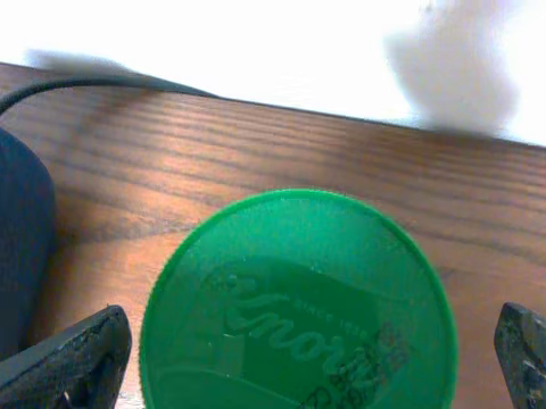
The single round green lid at [299, 289]: lateral and vertical shift needed to align the TCP (metres)? Number only. Use signs: + is right and up. -> [-0.001, 0.023]
